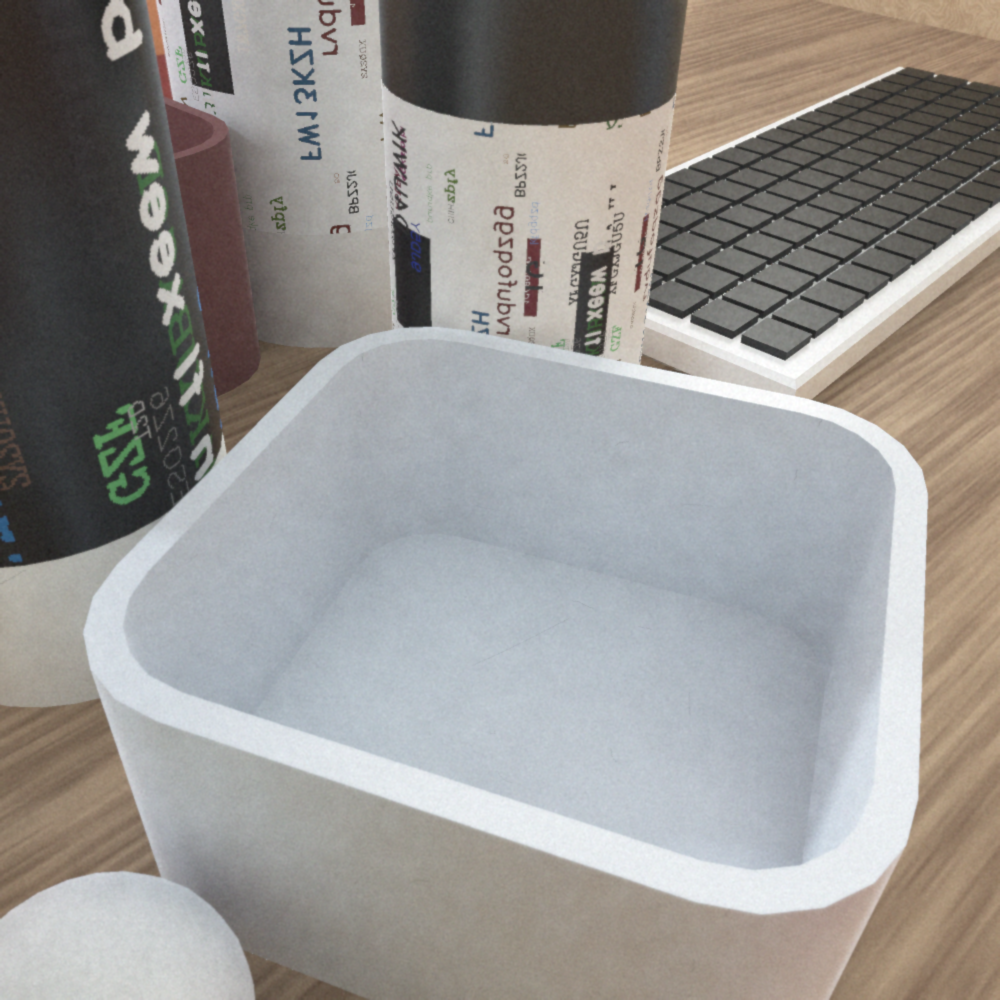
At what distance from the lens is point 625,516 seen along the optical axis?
0.232 meters

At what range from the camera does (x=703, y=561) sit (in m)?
0.232

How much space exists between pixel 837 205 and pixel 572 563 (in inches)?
9.24

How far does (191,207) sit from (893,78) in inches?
17.02

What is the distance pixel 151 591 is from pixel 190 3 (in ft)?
0.631

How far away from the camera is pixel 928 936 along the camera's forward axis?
177 mm

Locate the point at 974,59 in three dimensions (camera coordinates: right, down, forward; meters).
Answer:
(0.308, -0.286, 0.644)

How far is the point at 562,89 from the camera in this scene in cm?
19.0

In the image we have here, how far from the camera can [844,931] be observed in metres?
0.126

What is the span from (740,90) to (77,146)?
1.652 ft

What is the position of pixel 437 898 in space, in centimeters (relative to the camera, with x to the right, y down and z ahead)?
(-0.9, 5.5, 13.8)

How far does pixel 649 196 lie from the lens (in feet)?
0.711

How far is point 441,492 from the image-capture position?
0.247 meters

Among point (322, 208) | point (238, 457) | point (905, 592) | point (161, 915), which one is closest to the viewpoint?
point (161, 915)

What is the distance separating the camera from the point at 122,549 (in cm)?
19.6

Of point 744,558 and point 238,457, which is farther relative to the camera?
point 744,558

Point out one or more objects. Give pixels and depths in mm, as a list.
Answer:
- bin (535,662): 222 mm
